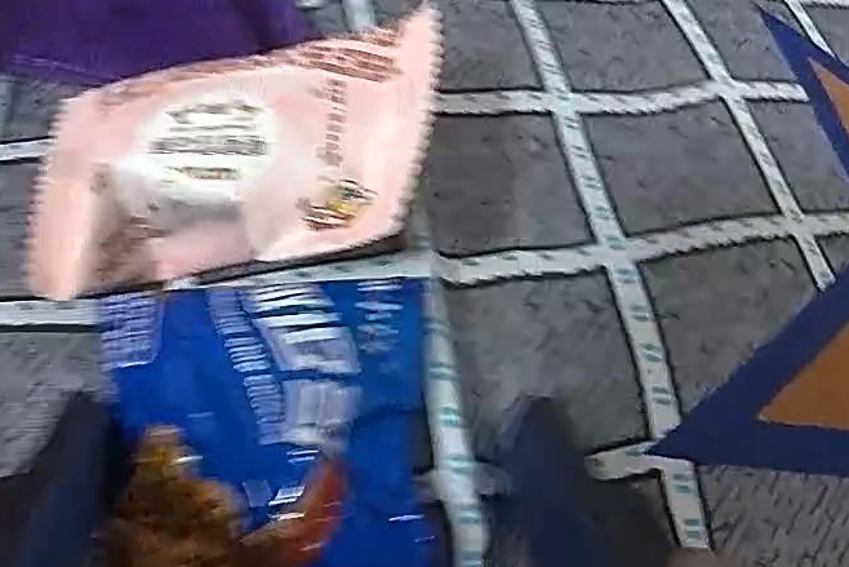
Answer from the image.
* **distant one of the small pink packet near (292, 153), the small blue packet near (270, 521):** the small pink packet
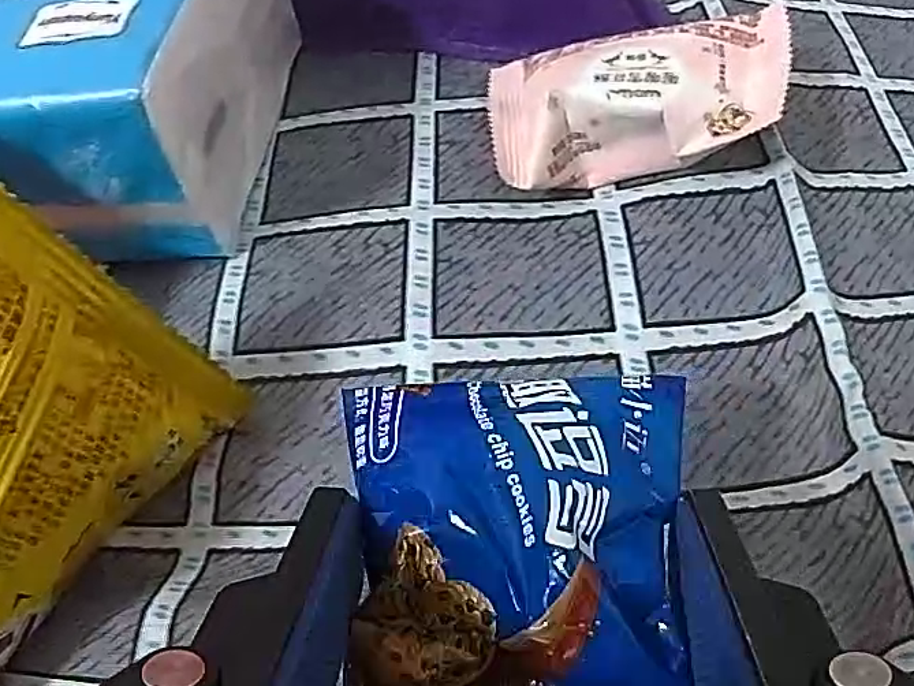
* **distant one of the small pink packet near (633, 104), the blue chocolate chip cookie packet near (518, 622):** the small pink packet
